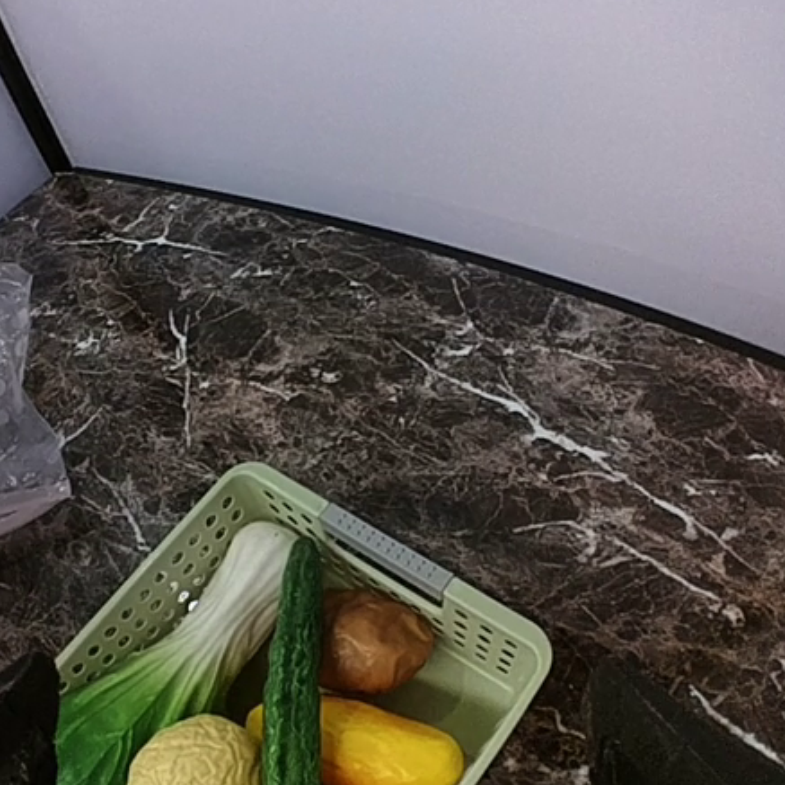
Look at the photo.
What's the lateral misalignment of the long green vegetable @ [291, 735] relative to the jaws?
1.4 cm left.
Along the line the hand is pointing, how far ahead of the fingertips does the long green vegetable @ [291, 735] lie?
[A] 4.1 cm
[B] 6.3 cm
[C] 2.7 cm
[D] 9.6 cm
D
Along the hand's up/down axis, how far is the long green vegetable @ [291, 735] from the gripper's pointing line?
[A] 16.5 cm down
[B] 16.5 cm up
A
